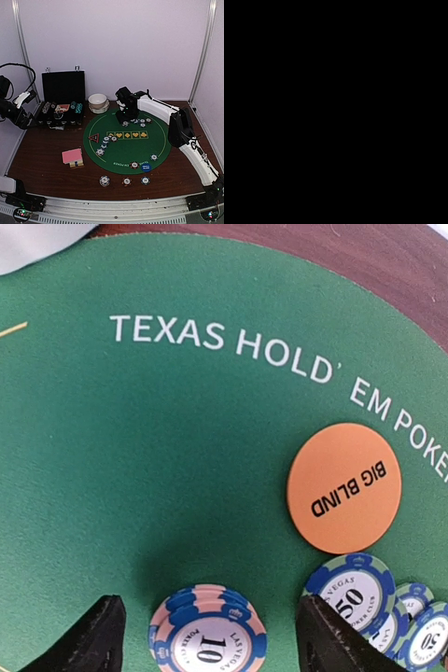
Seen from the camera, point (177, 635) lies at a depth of 9 cm.
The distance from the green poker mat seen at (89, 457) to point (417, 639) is 16 cm.
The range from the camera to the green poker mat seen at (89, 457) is 10 cm.
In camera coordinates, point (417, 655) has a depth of 11 cm.
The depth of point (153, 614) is 10 cm.
